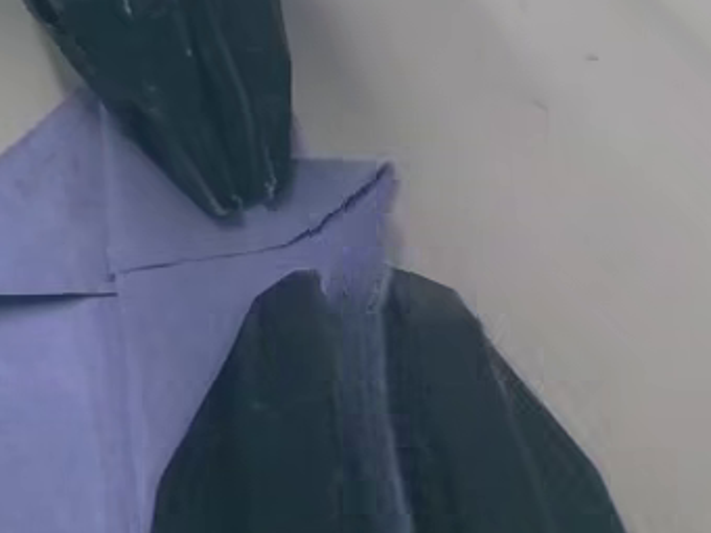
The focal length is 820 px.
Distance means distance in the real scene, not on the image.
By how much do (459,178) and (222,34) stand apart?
0.041 m

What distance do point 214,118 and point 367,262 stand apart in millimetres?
28

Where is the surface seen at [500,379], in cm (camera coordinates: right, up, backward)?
(1.3, -1.0, -7.7)

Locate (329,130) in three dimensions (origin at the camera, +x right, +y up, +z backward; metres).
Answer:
(-0.004, 0.021, -0.125)

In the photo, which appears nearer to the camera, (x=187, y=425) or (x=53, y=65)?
(x=187, y=425)

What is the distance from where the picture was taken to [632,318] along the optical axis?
0.374ft

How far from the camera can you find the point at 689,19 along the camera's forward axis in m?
0.160

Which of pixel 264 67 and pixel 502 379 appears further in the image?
pixel 264 67

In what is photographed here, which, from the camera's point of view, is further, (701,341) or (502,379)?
(701,341)

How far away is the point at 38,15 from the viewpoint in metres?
0.106

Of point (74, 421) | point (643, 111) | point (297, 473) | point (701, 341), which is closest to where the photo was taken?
point (297, 473)

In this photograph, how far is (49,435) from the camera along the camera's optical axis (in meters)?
0.090

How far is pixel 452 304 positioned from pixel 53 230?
5.3 centimetres

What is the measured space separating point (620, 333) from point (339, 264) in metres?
0.038

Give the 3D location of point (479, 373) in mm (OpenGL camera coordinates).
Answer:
(11, -9, -76)

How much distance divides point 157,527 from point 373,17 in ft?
0.331

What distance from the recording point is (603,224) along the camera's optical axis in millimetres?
123

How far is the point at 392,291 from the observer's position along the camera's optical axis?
0.296ft

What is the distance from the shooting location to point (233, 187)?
0.109 m

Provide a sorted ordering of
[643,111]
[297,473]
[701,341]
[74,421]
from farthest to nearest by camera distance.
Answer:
[643,111] → [701,341] → [74,421] → [297,473]

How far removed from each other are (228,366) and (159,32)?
0.145ft

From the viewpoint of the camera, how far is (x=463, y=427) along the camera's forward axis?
0.228 feet

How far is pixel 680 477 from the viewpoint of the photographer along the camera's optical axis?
10.2 cm
